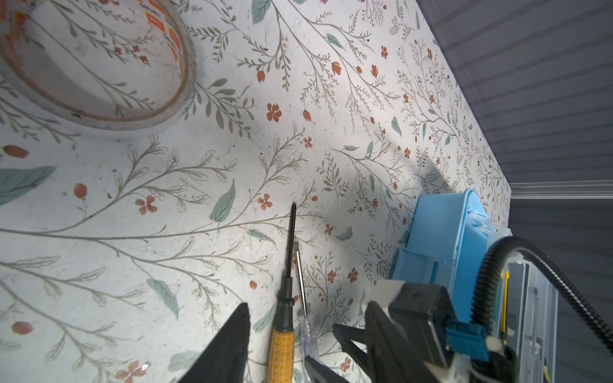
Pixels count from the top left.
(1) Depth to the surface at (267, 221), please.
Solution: ~199 mm
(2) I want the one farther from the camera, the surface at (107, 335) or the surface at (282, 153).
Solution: the surface at (282, 153)
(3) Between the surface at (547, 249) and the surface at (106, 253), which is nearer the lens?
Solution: the surface at (106, 253)
